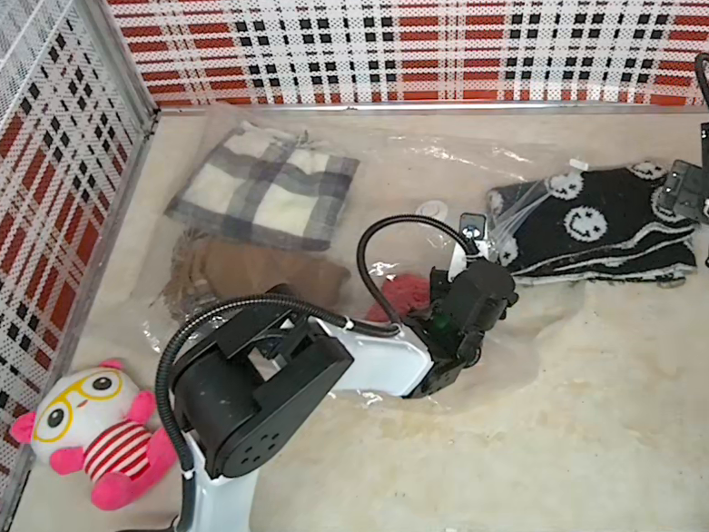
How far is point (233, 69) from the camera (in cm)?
121.4
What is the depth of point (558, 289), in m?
0.99
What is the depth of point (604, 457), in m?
0.85
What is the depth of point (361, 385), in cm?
60.9
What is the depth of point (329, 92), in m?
1.28
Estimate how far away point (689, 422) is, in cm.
87.5
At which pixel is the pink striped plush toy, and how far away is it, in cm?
(93, 422), 79.0 cm
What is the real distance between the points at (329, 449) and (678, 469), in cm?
44.5
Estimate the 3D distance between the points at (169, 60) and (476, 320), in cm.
78.4
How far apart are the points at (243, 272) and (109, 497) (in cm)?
31.2
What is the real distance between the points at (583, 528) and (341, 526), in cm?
28.8
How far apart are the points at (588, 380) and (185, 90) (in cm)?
88.0
